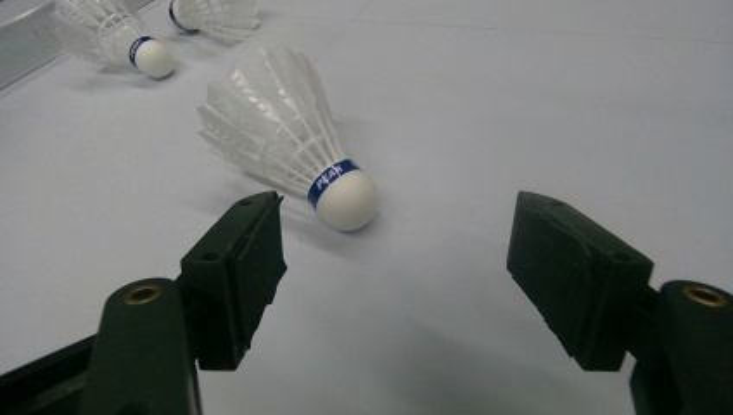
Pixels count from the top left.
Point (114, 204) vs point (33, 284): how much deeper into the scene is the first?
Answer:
2.7 cm
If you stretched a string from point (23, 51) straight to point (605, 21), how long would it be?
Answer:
49.1 cm
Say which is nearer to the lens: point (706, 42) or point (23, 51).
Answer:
point (706, 42)
